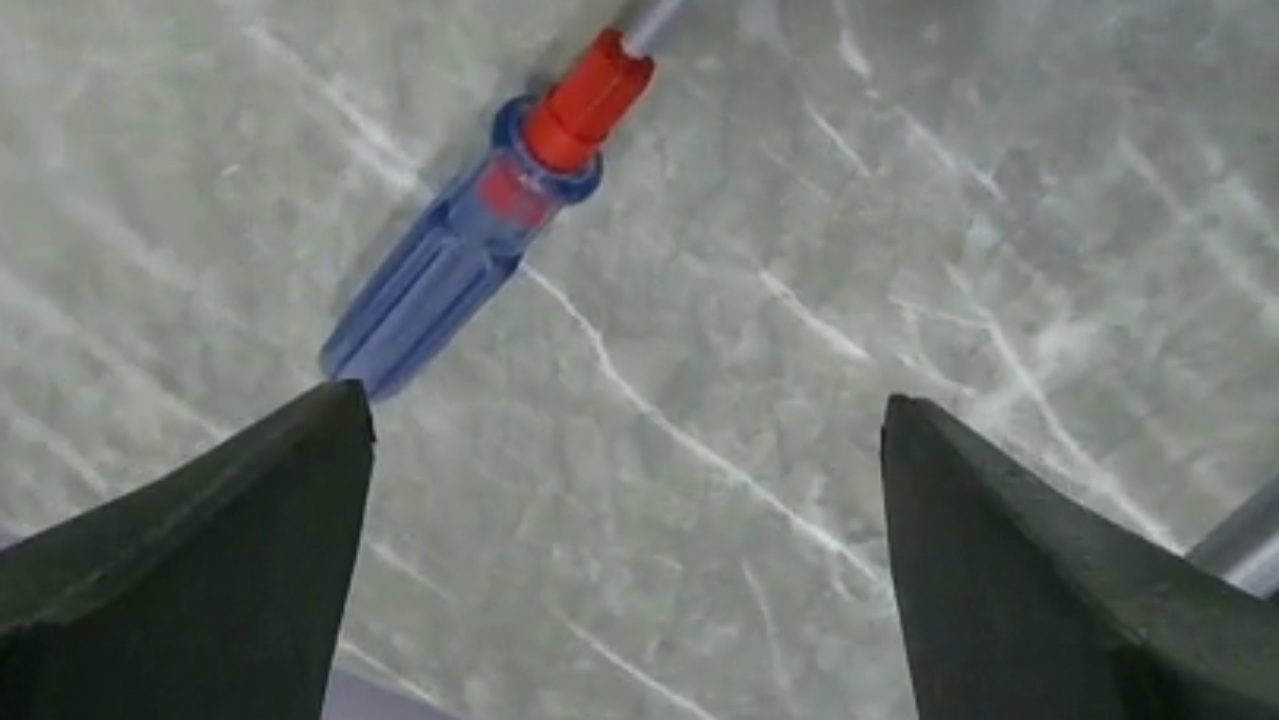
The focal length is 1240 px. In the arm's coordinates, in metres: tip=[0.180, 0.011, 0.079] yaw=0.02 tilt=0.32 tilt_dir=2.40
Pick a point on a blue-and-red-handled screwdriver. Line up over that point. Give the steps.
Blue-and-red-handled screwdriver: at (497, 184)
Where the gripper would land: (746, 116)
Offset right in the picture ≈ -0.041 m
Offset up in the picture ≈ -0.014 m
Picture right, in the arm's axes = (cos(yaw), sin(yaw)) = (cos(0.02), sin(0.02)) = (1.000, 0.020)
Picture up, in the arm's axes = (-sin(yaw), cos(yaw)) = (-0.020, 1.000)
Move = offset right × picture right + offset up × picture up = -0.041 × (1.000, 0.020) + (-0.014) × (-0.020, 1.000) = (-0.041, -0.015) m
Goal = tip + move = (0.180, 0.011) + (-0.041, -0.015) = (0.139, -0.004) m
Distance to move = √((-0.041)² + (-0.015)²) = 0.044 m
Lined up before the move (within 0.02 m)? 0.044 ≥ 0.02, so no
